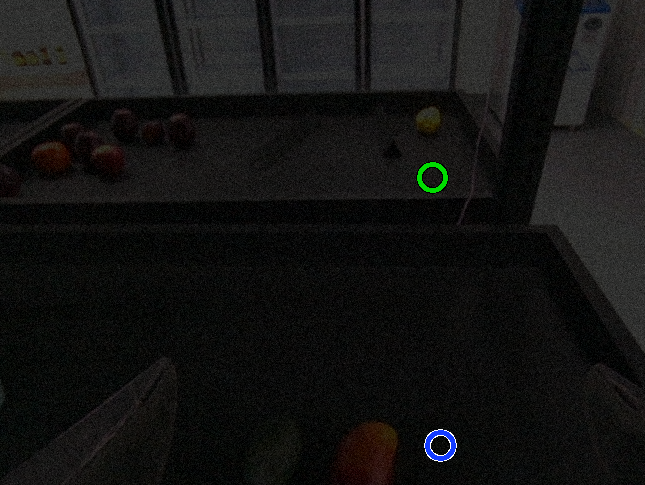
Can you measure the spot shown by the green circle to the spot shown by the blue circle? Roughly 71.9 centimetres
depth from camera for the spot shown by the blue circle Roughly 53.0 centimetres
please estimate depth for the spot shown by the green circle Roughly 113.4 centimetres
